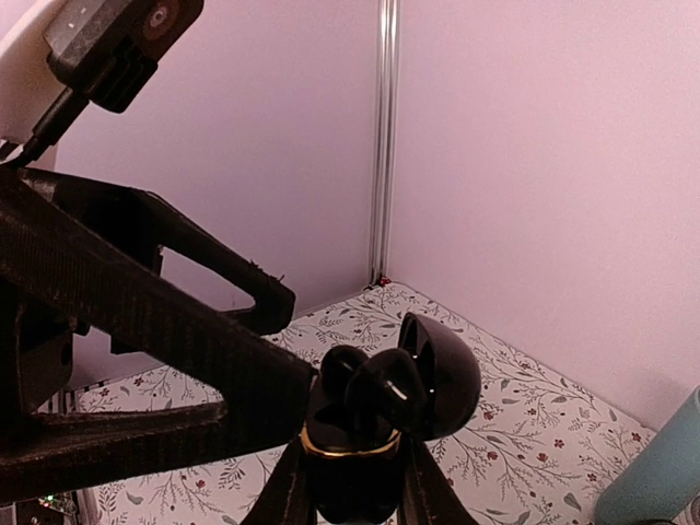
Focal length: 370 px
Between the spot at x=266, y=410 and the spot at x=296, y=196, the object deeper in the scene is the spot at x=296, y=196.
Seen from the camera, of the spot at x=566, y=459 and the spot at x=308, y=353 the further one is the spot at x=308, y=353.
From the spot at x=566, y=459 to the spot at x=397, y=101 it is 71.4 centimeters.
From where the picture was taken, the spot at x=513, y=448 is about 43.6 centimeters away.
